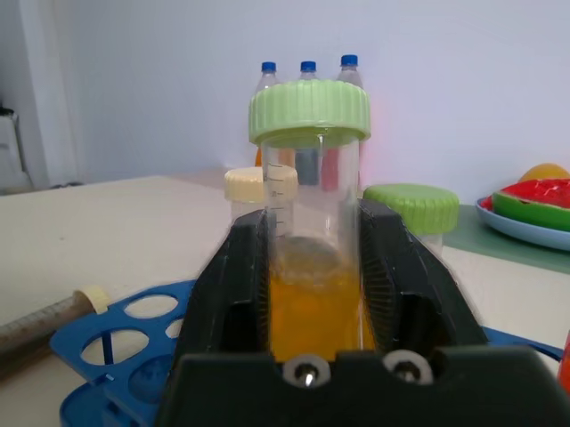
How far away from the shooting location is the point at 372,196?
12.6cm

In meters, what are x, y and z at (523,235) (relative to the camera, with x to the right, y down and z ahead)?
(0.271, 0.025, 0.387)

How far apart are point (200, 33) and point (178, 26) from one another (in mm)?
83

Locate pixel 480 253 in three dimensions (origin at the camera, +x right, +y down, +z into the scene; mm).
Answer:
(226, 45, 393)

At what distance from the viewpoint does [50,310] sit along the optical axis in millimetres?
213

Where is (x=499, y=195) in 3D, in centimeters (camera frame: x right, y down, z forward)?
(26.7, -2.2, 42.6)

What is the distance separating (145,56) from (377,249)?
1072 mm

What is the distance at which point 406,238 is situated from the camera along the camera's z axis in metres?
0.078

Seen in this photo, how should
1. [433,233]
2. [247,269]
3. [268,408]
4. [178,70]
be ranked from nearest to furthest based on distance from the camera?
[268,408]
[247,269]
[433,233]
[178,70]

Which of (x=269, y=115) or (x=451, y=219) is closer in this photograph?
(x=269, y=115)

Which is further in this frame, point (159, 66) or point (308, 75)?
point (159, 66)

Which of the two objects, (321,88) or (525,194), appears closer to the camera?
(321,88)

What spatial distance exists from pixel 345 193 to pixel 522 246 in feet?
1.376

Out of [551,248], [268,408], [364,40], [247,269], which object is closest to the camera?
[268,408]

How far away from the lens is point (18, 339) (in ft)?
0.625

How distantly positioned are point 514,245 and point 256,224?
43.0cm

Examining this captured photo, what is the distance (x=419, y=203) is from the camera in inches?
4.32

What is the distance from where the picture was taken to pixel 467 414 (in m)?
0.048

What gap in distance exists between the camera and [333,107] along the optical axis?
80 mm

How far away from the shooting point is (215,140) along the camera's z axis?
883mm

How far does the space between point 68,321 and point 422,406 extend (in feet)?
0.752

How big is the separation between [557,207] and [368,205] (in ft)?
1.205

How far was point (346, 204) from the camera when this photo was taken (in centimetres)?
8.8
